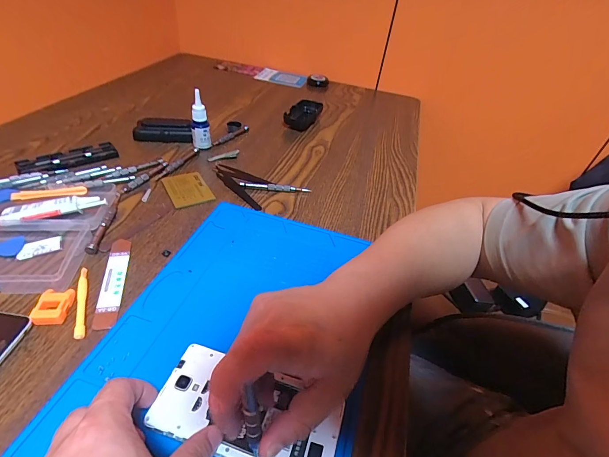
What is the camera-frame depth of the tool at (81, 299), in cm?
32.4
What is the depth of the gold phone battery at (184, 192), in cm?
47.8
